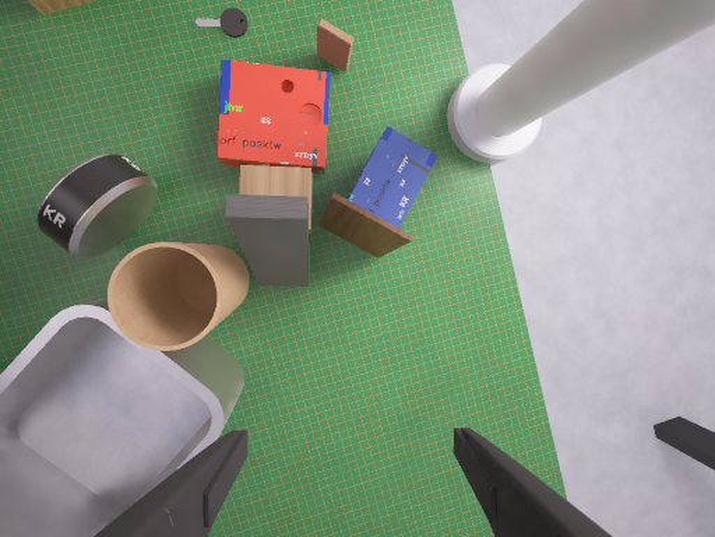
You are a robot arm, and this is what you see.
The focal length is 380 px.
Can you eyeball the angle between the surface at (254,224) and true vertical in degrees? 22
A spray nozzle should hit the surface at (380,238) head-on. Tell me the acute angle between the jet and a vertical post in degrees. 80
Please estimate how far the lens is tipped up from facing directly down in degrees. 7
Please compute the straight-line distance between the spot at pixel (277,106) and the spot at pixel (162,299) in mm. 190
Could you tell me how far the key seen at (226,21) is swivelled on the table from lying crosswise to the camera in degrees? 12
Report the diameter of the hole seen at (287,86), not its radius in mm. 11
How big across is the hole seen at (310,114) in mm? 20
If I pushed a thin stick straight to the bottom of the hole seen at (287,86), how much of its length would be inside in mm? 9
